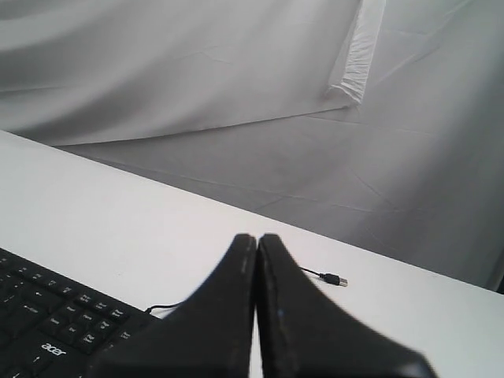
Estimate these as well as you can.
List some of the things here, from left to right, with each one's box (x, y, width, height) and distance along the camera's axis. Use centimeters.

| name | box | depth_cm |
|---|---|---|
| black keyboard | [0, 249, 157, 129] | 35.0 |
| black USB cable | [145, 267, 203, 46] | 57.2 |

